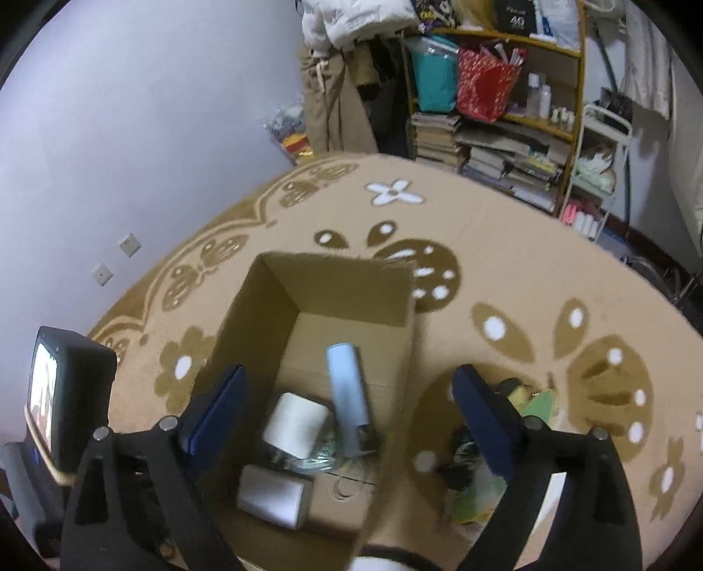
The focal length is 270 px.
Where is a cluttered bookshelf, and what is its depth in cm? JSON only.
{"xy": [505, 110], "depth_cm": 68.5}
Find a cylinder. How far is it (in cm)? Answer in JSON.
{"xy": [347, 387], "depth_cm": 23.5}
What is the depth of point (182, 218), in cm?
104.8
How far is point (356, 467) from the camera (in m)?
0.213
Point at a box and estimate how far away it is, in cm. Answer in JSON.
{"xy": [343, 286], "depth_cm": 24.5}
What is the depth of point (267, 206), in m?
0.503
